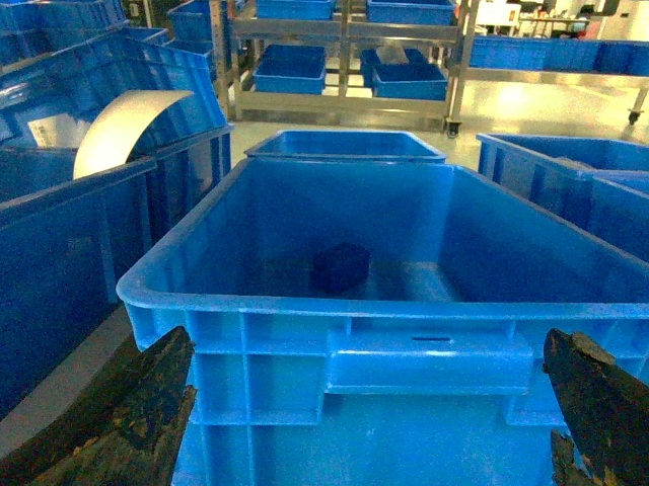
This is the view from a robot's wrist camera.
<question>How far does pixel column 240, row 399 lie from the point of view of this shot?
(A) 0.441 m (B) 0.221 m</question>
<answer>(B) 0.221 m</answer>
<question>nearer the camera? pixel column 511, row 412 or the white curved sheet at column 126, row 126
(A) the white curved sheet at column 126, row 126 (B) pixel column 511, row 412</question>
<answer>(B) pixel column 511, row 412</answer>
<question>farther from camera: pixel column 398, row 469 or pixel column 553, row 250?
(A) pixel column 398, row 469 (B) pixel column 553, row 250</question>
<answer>(B) pixel column 553, row 250</answer>
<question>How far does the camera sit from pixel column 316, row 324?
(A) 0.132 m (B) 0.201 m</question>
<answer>(B) 0.201 m</answer>
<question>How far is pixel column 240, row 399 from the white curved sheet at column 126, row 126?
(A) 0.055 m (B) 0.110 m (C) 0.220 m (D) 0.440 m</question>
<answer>(D) 0.440 m</answer>
